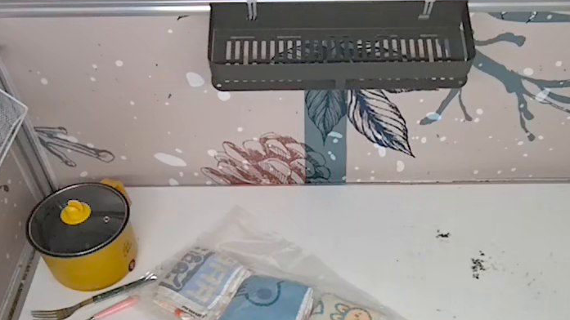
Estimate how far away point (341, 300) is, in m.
1.03
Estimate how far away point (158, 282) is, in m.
1.06
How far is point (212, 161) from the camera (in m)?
1.23
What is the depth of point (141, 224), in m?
1.18
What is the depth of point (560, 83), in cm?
109.9
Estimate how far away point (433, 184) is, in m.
1.26
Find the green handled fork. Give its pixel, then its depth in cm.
(38, 313), 103.4 cm
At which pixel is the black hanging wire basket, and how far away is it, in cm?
(256, 46), 95.0 cm
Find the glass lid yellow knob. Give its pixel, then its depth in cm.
(67, 220), 100.4 cm
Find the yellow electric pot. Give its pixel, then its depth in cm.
(83, 231), 109.0 cm
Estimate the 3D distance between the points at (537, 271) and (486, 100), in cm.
33.4
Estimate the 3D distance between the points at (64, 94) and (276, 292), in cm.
54.8
